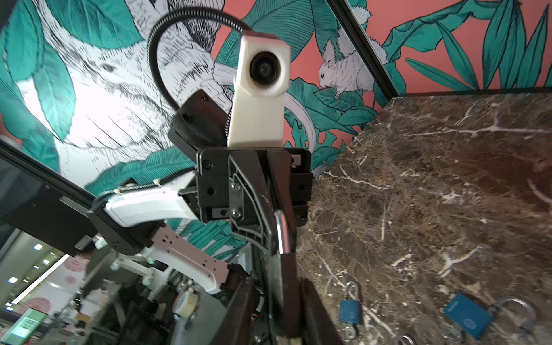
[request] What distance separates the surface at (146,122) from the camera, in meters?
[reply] 0.635
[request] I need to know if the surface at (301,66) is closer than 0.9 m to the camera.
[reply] yes
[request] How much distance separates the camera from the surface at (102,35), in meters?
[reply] 0.544
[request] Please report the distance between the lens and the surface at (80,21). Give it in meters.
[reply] 0.525
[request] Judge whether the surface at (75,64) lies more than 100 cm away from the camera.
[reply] no
